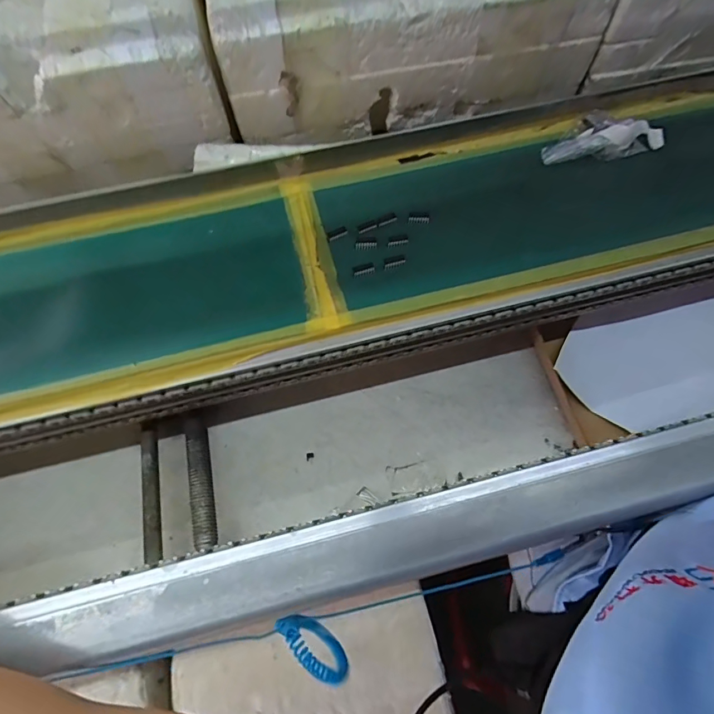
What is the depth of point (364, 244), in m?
0.38
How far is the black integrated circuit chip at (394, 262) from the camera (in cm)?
37.4
